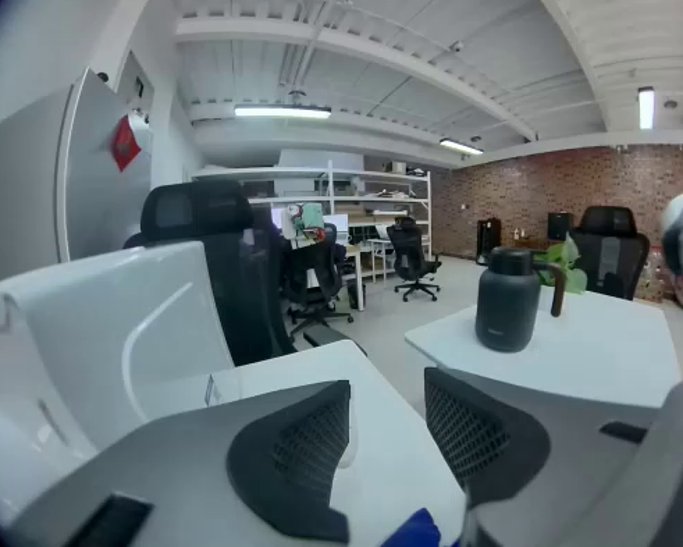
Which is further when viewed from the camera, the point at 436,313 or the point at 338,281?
the point at 436,313

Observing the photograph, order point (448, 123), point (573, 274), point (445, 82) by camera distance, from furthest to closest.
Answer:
1. point (448, 123)
2. point (445, 82)
3. point (573, 274)

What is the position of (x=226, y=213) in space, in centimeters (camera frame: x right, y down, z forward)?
(-38.2, -19.1, 65.3)

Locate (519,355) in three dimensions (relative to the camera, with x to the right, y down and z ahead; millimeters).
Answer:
(360, 177, 320)

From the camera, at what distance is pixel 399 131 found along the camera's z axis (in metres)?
3.287

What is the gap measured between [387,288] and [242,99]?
341.4 cm

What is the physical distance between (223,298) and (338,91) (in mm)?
3029

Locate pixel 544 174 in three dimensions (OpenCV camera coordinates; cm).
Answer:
(387.6, -199.5, 266.2)

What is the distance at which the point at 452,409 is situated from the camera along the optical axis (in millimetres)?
69

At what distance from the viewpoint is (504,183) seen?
349.4 cm

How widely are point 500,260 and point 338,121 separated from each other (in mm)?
3561

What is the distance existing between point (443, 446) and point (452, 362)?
1.144 feet

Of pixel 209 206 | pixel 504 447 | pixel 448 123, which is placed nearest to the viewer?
pixel 504 447

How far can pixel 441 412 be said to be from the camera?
0.077 meters

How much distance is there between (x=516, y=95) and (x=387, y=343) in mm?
3758

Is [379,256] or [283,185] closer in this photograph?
[379,256]

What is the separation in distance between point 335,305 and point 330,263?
3.163 ft

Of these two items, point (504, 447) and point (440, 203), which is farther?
point (440, 203)

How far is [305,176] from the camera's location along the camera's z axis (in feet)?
10.322

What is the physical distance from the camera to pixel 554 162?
7.957 feet

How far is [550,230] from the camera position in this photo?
265.7 cm

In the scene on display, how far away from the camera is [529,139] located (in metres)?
2.691

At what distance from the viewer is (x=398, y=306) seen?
2490mm
